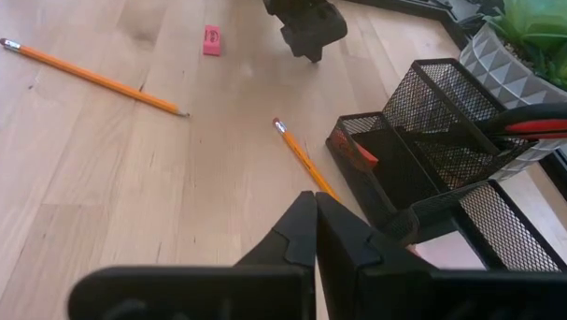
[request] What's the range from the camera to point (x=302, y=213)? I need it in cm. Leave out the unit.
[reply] 8.4
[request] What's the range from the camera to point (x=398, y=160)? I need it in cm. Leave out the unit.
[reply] 28.7
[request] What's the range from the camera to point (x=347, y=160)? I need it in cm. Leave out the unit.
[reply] 28.6
